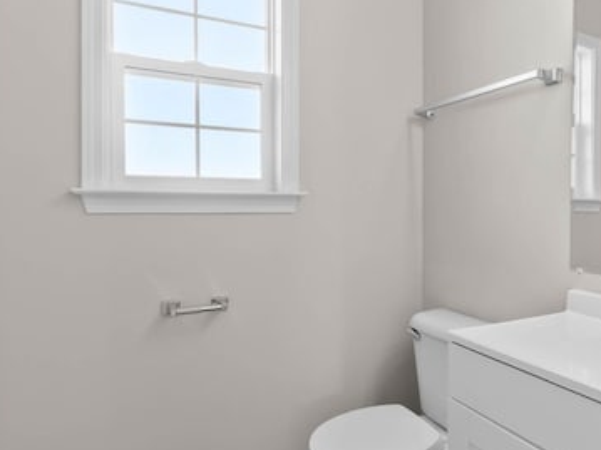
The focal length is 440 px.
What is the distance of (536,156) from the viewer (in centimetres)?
134

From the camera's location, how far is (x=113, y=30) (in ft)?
4.87

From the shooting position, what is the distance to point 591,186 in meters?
1.19

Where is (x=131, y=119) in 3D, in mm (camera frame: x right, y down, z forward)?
(-560, -356, 1514)

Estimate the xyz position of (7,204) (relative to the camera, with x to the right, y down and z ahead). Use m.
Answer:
(-0.84, -0.06, 1.34)

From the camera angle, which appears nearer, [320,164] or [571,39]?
[571,39]

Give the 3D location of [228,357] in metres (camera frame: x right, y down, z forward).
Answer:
(-0.25, 0.47, 1.59)

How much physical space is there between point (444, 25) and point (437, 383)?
1384 mm

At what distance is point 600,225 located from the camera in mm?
1178

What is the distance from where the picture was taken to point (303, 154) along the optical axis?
65.4 inches

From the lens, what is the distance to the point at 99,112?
4.63 ft

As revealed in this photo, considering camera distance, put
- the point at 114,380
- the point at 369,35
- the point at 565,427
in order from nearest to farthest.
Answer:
the point at 565,427 < the point at 114,380 < the point at 369,35

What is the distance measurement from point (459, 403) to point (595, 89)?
3.07 ft

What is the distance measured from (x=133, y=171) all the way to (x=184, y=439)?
93 centimetres

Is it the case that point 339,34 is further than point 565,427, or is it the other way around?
point 339,34

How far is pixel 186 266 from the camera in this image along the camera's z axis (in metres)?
1.52

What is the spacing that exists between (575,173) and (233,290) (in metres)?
1.16

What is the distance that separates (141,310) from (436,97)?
1381 mm

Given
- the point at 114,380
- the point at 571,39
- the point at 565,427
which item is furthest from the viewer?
the point at 114,380

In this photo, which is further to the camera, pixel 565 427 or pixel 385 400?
pixel 385 400

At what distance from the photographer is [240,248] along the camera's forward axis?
62.6 inches

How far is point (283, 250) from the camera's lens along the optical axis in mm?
1648

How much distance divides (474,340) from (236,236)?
0.89 m
